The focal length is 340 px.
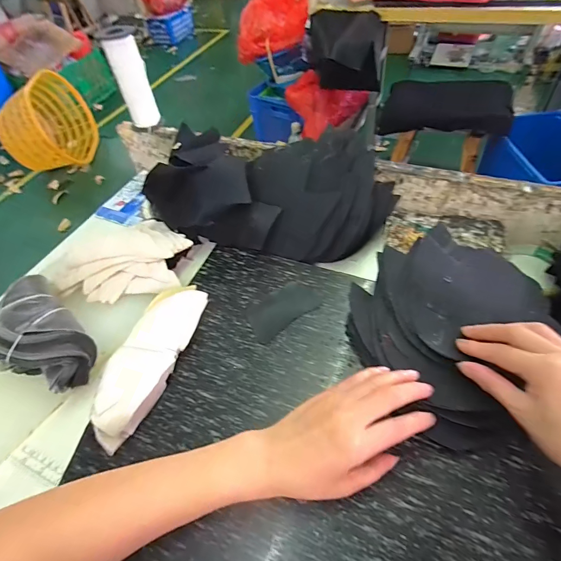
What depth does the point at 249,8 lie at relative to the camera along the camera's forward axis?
159.2 centimetres

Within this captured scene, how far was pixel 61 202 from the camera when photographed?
6.697 ft

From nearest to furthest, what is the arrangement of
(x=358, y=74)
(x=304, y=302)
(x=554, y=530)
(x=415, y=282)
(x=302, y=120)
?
(x=554, y=530), (x=415, y=282), (x=304, y=302), (x=358, y=74), (x=302, y=120)

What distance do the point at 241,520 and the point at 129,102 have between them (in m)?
0.62

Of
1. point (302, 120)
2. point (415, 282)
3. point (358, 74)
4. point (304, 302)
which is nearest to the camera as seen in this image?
point (415, 282)

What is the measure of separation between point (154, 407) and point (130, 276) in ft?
0.61

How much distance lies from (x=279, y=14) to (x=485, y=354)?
1805 mm

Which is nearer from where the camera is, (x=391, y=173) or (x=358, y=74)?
(x=391, y=173)

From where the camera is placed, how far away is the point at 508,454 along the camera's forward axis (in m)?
0.32

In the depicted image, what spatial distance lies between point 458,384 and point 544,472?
9.9 centimetres

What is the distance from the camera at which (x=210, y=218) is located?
0.50 meters

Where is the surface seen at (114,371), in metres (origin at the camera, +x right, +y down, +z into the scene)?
(-0.178, 0.098, 0.369)

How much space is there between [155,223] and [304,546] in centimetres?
45.1

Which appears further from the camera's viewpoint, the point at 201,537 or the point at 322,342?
the point at 322,342

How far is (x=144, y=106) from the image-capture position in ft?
1.95

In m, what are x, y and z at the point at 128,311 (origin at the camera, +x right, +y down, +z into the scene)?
(-0.202, 0.041, 0.458)

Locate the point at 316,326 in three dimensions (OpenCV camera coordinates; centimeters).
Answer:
(4.4, 5.6, 41.9)

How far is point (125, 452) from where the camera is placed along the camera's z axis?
0.35 meters

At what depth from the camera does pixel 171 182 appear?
481 mm

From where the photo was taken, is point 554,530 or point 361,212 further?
point 361,212

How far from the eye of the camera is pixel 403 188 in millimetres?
488

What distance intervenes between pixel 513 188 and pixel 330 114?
1392mm

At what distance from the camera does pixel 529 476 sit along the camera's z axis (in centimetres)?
30.4
